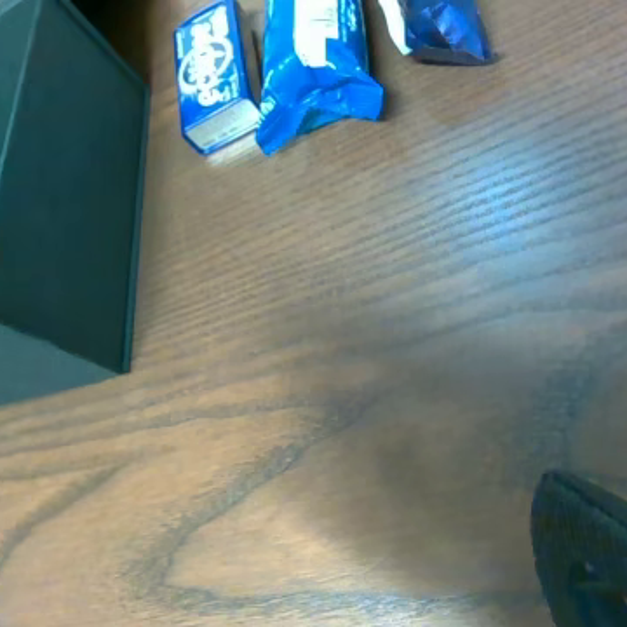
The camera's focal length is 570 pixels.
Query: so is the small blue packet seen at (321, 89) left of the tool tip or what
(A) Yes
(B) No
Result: (B)
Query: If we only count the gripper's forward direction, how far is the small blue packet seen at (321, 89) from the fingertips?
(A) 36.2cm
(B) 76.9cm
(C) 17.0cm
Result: (C)
